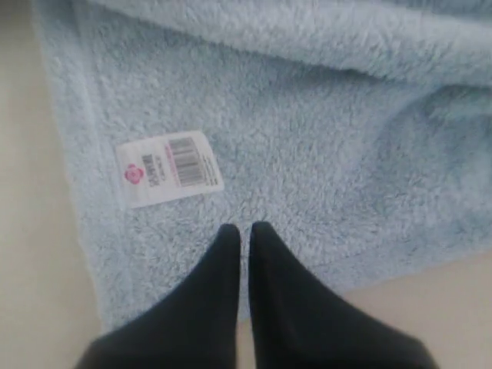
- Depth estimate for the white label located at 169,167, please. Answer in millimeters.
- Approx. 180 mm.
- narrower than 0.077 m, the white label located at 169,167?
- Yes.
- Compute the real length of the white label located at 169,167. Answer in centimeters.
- Approx. 4.5 cm.
